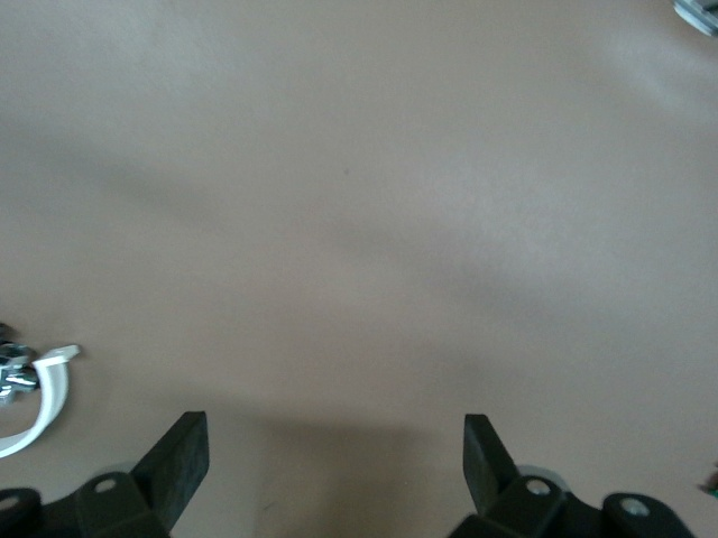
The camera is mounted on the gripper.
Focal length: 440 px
How far does the surface at (336,460) lie from the point of view of this shot? (Unit: millimeters) A rough figure will do. Just the number.
488

Depth to the surface at (208,297), please. (Unit: millimeters) A rough figure will do. Just the number.
415

What is the Euclidean distance between the surface at (67,55) and the surface at (242,179)? (Unit: millimeters) A rough figure will do. Just the number.
163

